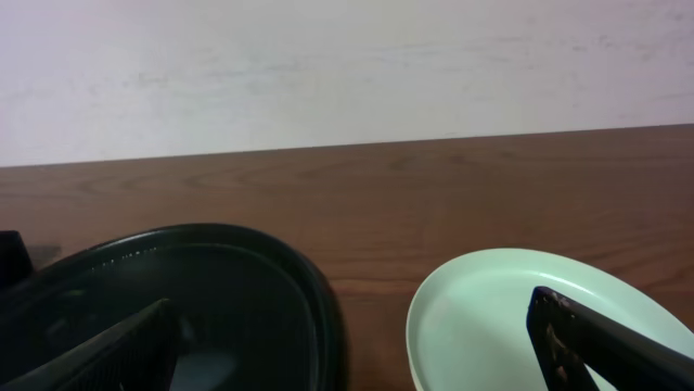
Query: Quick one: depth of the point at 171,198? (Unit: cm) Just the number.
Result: 52
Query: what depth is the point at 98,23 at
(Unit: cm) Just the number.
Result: 54
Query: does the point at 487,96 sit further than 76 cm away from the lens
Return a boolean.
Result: false
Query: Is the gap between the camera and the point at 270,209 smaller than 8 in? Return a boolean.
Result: false
